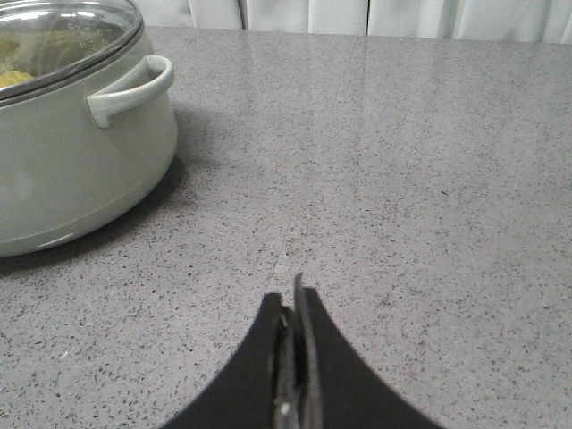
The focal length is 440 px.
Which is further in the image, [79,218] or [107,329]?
[79,218]

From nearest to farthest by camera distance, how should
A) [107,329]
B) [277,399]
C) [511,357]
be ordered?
1. [277,399]
2. [511,357]
3. [107,329]

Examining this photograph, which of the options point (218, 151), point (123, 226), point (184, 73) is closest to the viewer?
point (123, 226)

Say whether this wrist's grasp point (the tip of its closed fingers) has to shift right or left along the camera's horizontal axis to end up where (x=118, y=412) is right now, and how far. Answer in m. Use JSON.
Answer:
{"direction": "left", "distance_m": 0.098}

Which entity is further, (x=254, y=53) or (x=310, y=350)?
(x=254, y=53)

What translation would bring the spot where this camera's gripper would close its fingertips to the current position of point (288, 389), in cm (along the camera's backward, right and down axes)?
(2.2, -0.2, 0.8)

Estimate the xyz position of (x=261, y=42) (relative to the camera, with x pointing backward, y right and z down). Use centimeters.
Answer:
(-67.4, -3.3, -24.6)

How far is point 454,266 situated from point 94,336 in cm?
25.7

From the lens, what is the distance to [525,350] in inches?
10.75

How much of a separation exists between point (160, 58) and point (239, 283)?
0.179 metres

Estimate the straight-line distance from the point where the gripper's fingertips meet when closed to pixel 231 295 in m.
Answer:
0.206

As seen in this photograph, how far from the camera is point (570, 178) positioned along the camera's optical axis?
1.298ft

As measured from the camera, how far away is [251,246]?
35.1cm

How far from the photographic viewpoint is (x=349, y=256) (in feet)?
1.108

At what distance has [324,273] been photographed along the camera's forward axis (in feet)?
1.070

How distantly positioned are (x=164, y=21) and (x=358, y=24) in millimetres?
326

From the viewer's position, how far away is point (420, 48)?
2.053 feet

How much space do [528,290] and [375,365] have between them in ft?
0.409

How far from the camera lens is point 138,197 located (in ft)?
1.204

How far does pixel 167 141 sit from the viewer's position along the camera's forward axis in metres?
0.386

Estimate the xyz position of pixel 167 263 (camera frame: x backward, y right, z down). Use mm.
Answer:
(-342, -90, 46)

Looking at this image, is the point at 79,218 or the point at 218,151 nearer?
the point at 79,218

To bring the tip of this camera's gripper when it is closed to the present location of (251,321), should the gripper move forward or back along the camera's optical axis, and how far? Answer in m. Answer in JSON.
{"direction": "forward", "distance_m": 0.182}

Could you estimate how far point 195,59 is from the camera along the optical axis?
63.9 centimetres

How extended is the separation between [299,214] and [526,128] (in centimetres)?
26.6

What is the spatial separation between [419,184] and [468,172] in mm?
51

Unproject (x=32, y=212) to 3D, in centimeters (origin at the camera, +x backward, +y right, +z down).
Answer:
(-30.8, -17.4, 0.6)
